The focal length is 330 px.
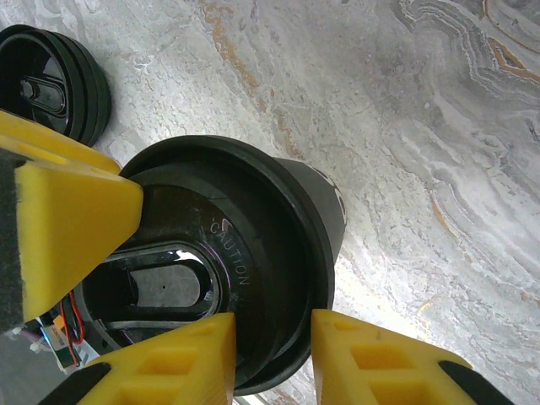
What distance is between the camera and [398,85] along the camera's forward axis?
176 mm

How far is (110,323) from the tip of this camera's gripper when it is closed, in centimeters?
5.2

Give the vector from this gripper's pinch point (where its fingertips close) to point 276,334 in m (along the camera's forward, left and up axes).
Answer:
(-0.007, 0.000, 0.001)

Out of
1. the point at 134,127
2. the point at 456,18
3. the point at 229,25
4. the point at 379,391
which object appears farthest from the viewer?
the point at 134,127

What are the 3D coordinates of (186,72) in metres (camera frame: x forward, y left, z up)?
(0.226, 0.059, 0.090)

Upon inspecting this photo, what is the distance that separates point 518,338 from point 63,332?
14.35 inches

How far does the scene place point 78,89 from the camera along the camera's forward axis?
0.717 ft

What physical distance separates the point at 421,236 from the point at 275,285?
0.128 m

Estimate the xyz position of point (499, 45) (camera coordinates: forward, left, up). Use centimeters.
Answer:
(15.6, -10.9, 7.5)

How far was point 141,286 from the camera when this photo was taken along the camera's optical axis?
0.099m

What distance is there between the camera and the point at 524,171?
0.523 ft

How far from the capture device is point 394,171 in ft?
0.600

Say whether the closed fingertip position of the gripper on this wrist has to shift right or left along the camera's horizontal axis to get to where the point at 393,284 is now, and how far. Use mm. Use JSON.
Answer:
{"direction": "right", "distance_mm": 71}

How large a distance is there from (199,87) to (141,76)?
0.172 ft

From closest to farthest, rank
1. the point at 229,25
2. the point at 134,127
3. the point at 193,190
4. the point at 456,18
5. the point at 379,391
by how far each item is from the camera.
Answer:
1. the point at 379,391
2. the point at 193,190
3. the point at 456,18
4. the point at 229,25
5. the point at 134,127

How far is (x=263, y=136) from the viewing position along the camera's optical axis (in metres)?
0.211

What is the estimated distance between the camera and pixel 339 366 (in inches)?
2.45

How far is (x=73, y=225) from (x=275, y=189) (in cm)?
5.0

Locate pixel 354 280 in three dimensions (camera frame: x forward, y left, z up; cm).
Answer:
(20.1, -5.1, -4.8)

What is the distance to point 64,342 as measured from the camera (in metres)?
0.313

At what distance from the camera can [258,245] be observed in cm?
8.4

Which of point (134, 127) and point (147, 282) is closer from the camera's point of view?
point (147, 282)

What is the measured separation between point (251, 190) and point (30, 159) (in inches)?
1.98

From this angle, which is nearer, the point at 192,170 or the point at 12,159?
the point at 12,159

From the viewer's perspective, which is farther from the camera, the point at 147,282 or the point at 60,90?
the point at 60,90

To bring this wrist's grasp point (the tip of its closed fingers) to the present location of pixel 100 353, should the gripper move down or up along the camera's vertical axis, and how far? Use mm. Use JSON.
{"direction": "down", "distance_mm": 102}

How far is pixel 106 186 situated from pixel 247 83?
5.85 inches
